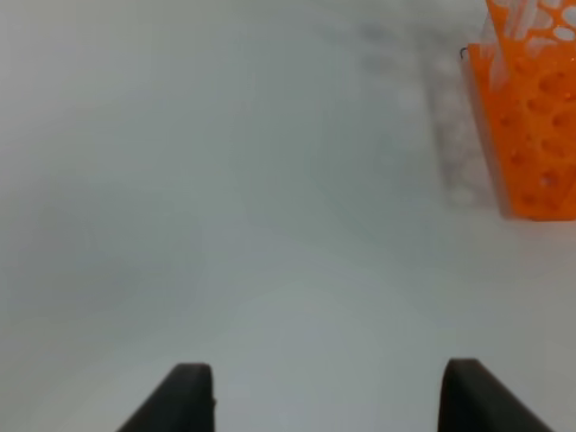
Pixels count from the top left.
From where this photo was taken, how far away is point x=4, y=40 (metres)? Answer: ~0.471 m
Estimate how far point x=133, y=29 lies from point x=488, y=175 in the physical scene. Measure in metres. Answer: ~0.250 m
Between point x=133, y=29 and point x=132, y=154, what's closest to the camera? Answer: point x=132, y=154
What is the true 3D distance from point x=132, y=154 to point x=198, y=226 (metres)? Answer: ~0.064 m
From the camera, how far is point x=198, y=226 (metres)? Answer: ~0.388 m
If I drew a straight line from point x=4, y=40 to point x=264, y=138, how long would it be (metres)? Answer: ~0.181 m
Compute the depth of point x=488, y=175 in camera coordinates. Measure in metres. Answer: ~0.426 m
